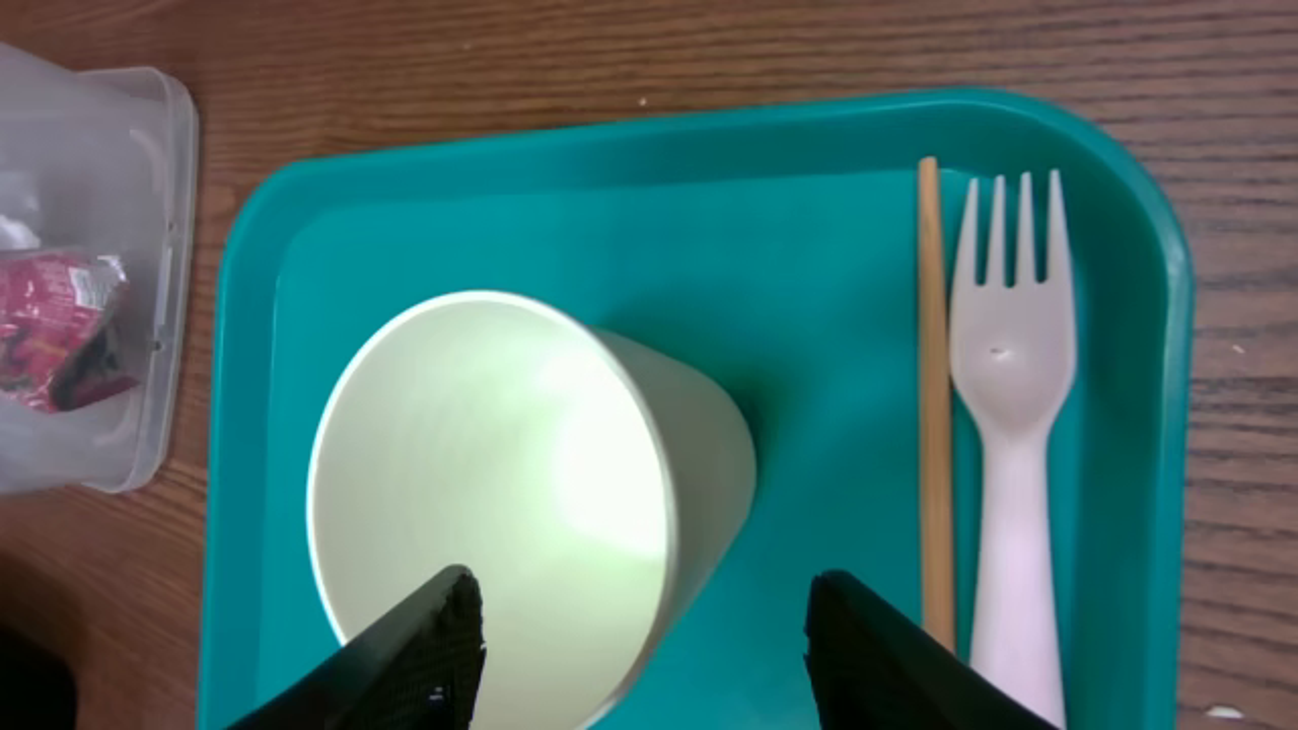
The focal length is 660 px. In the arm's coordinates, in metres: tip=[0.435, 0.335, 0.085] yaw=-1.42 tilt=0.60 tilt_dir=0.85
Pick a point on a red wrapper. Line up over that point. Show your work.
Red wrapper: at (61, 286)
Spot straight below the gripper: (777, 500)
Offset right in the image ≈ -0.269 m
Offset up in the image ≈ 0.066 m
Image right, in the arm's axes = (cos(yaw), sin(yaw)) = (cos(-1.42), sin(-1.42)) = (0.150, -0.989)
Image up, in the arm's axes = (-sin(yaw), cos(yaw)) = (0.989, 0.150)
Move = offset right · image right + offset up · image up = -0.269 · (0.150, -0.989) + 0.066 · (0.989, 0.150) = (0.025, 0.276) m
New position = tip + move = (0.435, 0.335) + (0.025, 0.276) = (0.460, 0.611) m
Length of the move = √(0.025² + 0.276²) = 0.277 m
Lined up to begin with (within 0.02 m)? 0.277 ≥ 0.02, so no
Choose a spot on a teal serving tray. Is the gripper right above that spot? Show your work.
Teal serving tray: at (710, 230)
Spot straight below the gripper: (777, 500)
Offset right in the image ≈ -0.019 m
Offset up in the image ≈ 0.074 m
Image right, in the arm's axes = (cos(yaw), sin(yaw)) = (cos(-1.42), sin(-1.42)) = (0.150, -0.989)
Image up, in the arm's axes = (-sin(yaw), cos(yaw)) = (0.989, 0.150)
Move = offset right · image right + offset up · image up = -0.019 · (0.150, -0.989) + 0.074 · (0.989, 0.150) = (0.070, 0.030) m
New position = tip + move = (0.435, 0.335) + (0.070, 0.030) = (0.505, 0.365) m
Length of the move = √(0.070² + 0.030²) = 0.076 m
Lined up (within 0.02 m)? 0.076 ≥ 0.02, so no
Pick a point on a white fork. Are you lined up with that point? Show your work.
White fork: at (1011, 321)
Spot straight below the gripper: (777, 500)
Offset right in the image ≈ 0.054 m
Offset up in the image ≈ 0.045 m
Image right, in the arm's axes = (cos(yaw), sin(yaw)) = (cos(-1.42), sin(-1.42)) = (0.150, -0.989)
Image up, in the arm's axes = (-sin(yaw), cos(yaw)) = (0.989, 0.150)
Move = offset right · image right + offset up · image up = 0.054 · (0.150, -0.989) + 0.045 · (0.989, 0.150) = (0.053, -0.047) m
New position = tip + move = (0.435, 0.335) + (0.053, -0.047) = (0.488, 0.288) m
Length of the move = √(0.053² + (-0.047)²) = 0.071 m
Lined up (within 0.02 m)? 0.071 ≥ 0.02, so no
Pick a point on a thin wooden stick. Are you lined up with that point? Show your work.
Thin wooden stick: at (935, 363)
Spot straight below the gripper: (777, 500)
Offset right in the image ≈ 0.039 m
Offset up in the image ≈ 0.037 m
Image right, in the arm's axes = (cos(yaw), sin(yaw)) = (cos(-1.42), sin(-1.42)) = (0.150, -0.989)
Image up, in the arm's axes = (-sin(yaw), cos(yaw)) = (0.989, 0.150)
Move = offset right · image right + offset up · image up = 0.039 · (0.150, -0.989) + 0.037 · (0.989, 0.150) = (0.042, -0.033) m
New position = tip + move = (0.435, 0.335) + (0.042, -0.033) = (0.477, 0.302) m
Length of the move = √(0.042² + (-0.033)²) = 0.053 m
Lined up (within 0.02 m)? 0.053 ≥ 0.02, so no
